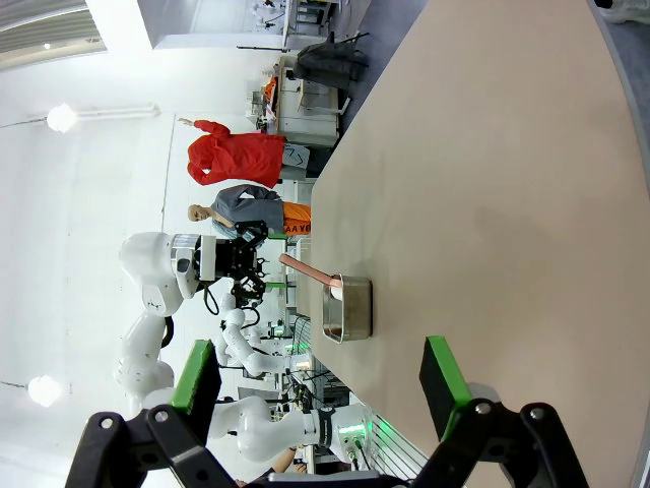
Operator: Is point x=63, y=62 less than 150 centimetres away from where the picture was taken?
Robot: nope
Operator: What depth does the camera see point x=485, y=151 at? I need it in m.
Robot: 0.329 metres
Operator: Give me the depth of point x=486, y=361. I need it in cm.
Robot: 31.6 centimetres
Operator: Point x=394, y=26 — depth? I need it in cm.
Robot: 247.5 centimetres
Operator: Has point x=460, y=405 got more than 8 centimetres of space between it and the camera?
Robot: yep
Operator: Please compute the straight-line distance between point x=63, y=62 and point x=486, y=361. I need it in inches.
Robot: 192.3 inches
